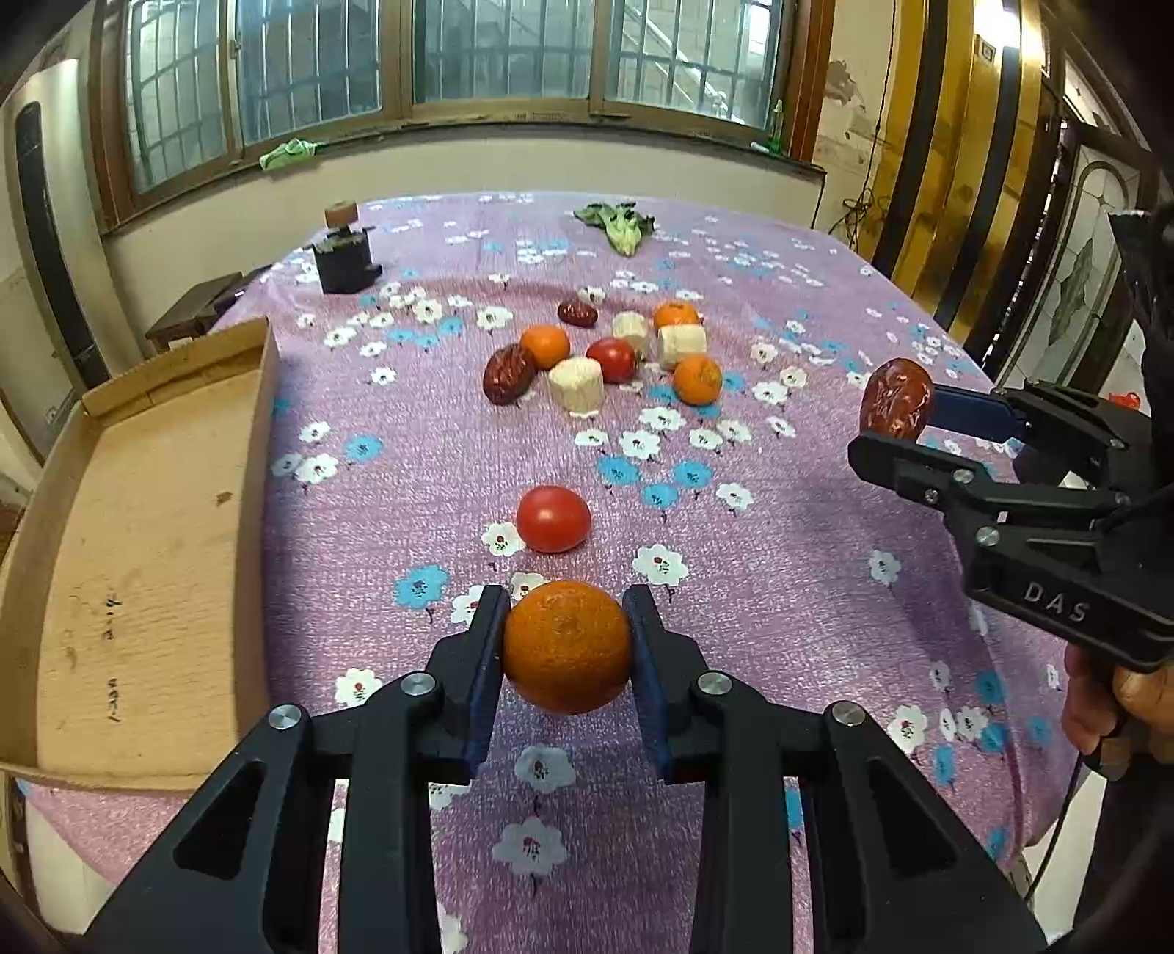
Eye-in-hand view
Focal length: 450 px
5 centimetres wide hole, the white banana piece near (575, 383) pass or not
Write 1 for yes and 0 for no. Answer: 1
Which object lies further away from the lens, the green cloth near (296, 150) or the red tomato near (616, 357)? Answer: green cloth
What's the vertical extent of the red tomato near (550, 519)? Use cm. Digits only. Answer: 2.4
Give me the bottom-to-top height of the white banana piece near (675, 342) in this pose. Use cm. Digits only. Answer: 3.2
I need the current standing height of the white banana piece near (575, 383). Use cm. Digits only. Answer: 2.1
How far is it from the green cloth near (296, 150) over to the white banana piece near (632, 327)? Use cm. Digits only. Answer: 139.6
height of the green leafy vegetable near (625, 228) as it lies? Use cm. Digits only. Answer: 2.4
